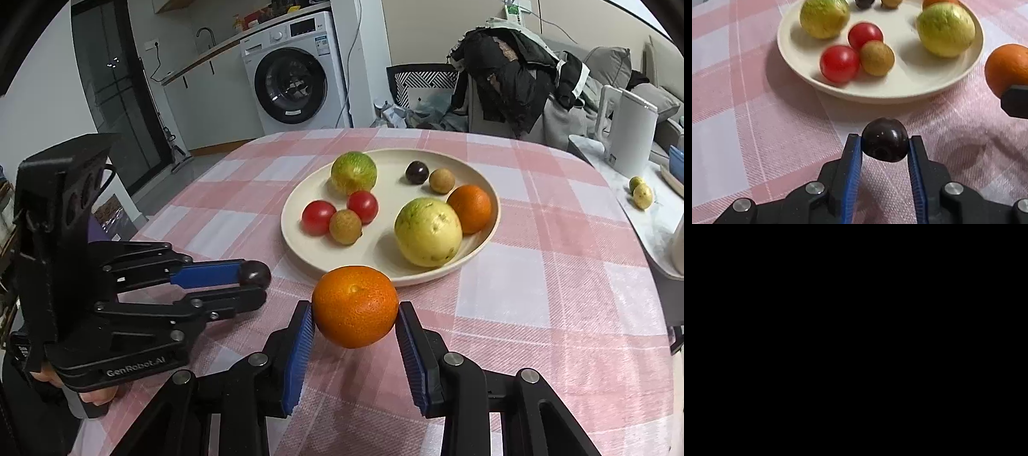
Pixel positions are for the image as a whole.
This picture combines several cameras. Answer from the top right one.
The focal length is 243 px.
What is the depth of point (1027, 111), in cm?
11.7
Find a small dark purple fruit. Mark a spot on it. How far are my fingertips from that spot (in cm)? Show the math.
Where the fingertips would meet: pixel (884, 142), depth ≈ 13.1 cm
Small dark purple fruit: pixel (884, 139), depth ≈ 12.4 cm
Ahead = object depth − fingertip depth = 12.4 − 13.1 = -0.7 cm
Right of the fingertips ≈ 0.0 cm
Down from the fingertips ≈ -0.4 cm
Total distance = √(ahead² + right² + down²) = √((-0.7)² + 0.0² + (-0.4)²) = 0.8 cm
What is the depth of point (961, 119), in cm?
18.5
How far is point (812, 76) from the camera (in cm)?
20.4
